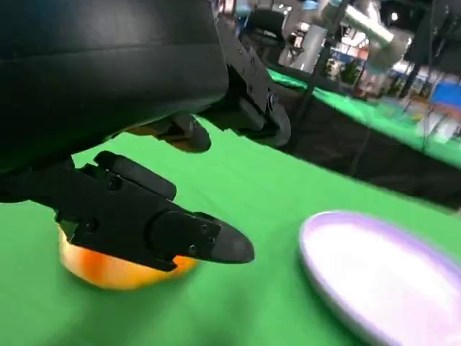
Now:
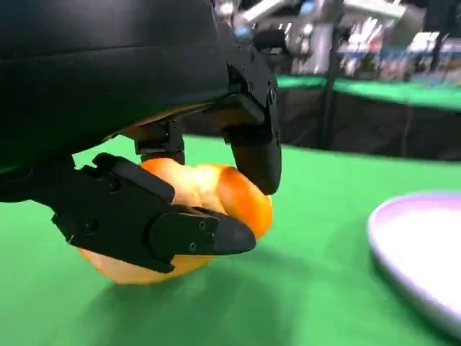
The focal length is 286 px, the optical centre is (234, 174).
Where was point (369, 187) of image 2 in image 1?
[312, 197]
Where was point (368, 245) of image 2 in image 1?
[297, 246]
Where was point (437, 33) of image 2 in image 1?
[414, 65]
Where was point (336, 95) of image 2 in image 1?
[312, 101]
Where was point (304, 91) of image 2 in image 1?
[285, 88]
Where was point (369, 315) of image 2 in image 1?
[282, 293]
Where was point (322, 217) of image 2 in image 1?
[269, 215]
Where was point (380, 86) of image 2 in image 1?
[351, 102]
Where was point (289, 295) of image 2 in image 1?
[230, 270]
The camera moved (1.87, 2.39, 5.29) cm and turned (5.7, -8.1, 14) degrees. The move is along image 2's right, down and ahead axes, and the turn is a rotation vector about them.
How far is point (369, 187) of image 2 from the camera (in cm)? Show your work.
In image 1: (312, 197)
Lens distortion: small
Without the rotation = (312, 197) rotated by (-5.7, 8.1, -14) degrees = (365, 202)
Parallax in y = 202 - 187 = 15 px
Pixels from centre = 202 - 174 = 28 px
Depth = (focal length · move down - pixels from centre · move ahead) / parallax = (286 · 2.39 - 28 · 5.29) / 15 = (683.54 - 148.12) / 15 = 535.42 / 15 = 35.7 cm
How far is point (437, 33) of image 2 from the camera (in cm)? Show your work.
In image 1: (414, 65)
Lens distortion: small
Without the rotation = (414, 65) rotated by (-5.7, 8.1, -14) degrees = (435, 40)
Parallax in y = 40 - 33 = 7 px, too small to triangulate
Estimated depth ≈ 187.7 cm
